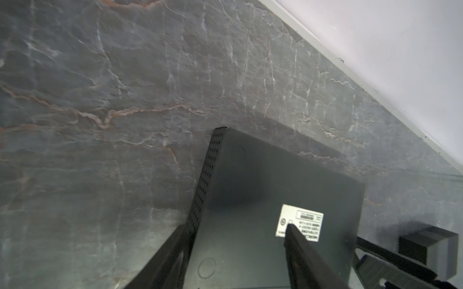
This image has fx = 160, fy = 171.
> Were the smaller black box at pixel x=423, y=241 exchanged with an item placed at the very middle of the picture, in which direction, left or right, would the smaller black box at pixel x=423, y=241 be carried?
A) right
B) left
B
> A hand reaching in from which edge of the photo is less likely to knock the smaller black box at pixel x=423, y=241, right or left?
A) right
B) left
B
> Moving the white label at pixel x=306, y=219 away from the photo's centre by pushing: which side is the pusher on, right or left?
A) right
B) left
B
